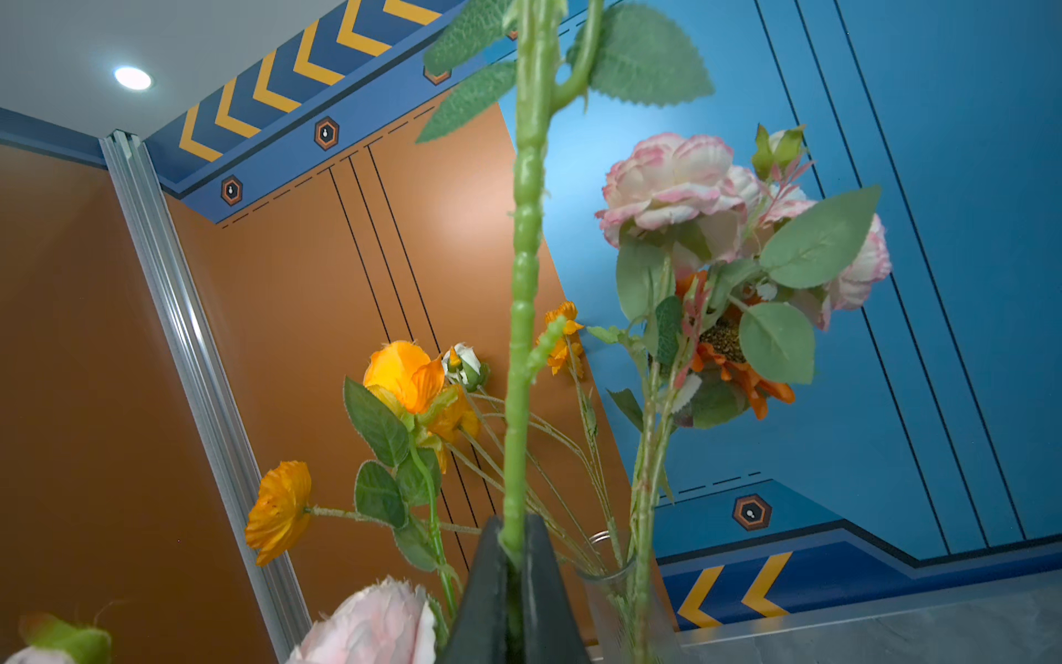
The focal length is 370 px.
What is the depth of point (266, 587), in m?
0.623
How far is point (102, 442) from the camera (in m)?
0.504
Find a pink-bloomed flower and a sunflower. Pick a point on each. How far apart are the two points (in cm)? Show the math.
Pink-bloomed flower: at (381, 626), depth: about 14.6 cm
Sunflower: at (278, 519), depth: about 24.8 cm
Offset in the image plane: about 10.7 cm
Depth offset = 24.8 - 14.6 = 10.2 cm
Distance = sqrt(offset in the image plane^2 + depth offset^2) = sqrt(10.7^2 + 10.2^2) = 14.8 cm
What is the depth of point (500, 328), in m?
0.537
